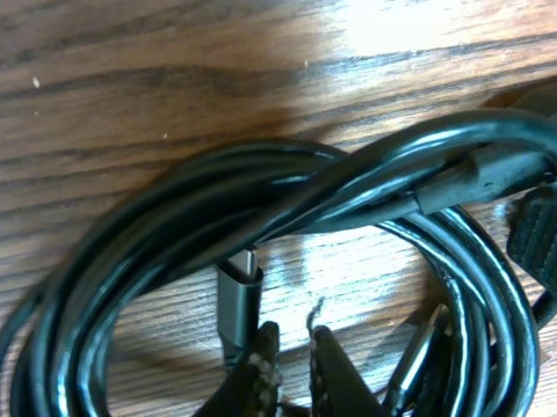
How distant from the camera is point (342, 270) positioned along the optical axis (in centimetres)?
10.7

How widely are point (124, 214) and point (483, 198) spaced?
0.258 ft

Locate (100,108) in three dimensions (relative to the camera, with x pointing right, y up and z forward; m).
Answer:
(-0.038, 0.021, 0.082)

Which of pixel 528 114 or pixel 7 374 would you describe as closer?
pixel 528 114

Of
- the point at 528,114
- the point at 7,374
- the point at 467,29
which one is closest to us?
the point at 528,114

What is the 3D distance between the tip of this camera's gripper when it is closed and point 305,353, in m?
0.028

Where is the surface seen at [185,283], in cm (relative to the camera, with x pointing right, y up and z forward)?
(-2.5, -2.0, 10.3)

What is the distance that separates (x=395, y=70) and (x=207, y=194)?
1.98 inches

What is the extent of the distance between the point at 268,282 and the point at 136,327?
40mm

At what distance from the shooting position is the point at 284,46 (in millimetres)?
79

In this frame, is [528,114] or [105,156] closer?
[528,114]

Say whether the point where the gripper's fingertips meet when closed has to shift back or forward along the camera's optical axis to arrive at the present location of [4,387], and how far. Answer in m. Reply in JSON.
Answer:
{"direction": "forward", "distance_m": 0.018}

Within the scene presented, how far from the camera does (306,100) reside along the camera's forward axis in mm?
85

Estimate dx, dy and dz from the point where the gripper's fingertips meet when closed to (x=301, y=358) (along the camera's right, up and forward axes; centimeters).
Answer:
(0.3, -1.4, 2.6)

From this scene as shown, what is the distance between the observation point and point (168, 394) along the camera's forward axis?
0.122 metres

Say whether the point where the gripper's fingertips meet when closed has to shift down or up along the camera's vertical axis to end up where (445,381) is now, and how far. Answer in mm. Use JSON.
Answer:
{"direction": "down", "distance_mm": 18}

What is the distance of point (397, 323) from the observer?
0.386ft

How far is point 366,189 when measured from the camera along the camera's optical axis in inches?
2.92

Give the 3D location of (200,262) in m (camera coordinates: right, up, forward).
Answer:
(-0.018, -0.012, 0.087)

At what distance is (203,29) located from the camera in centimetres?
7.7

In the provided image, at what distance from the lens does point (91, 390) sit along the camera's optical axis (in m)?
0.097

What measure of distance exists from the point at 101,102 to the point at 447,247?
8.4cm

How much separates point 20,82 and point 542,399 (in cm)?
20.0

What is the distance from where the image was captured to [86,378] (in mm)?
96

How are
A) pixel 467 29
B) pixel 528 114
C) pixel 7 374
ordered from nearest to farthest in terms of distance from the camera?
pixel 528 114 < pixel 467 29 < pixel 7 374

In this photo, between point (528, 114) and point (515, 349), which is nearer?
point (528, 114)

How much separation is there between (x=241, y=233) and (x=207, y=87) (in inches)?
1.27
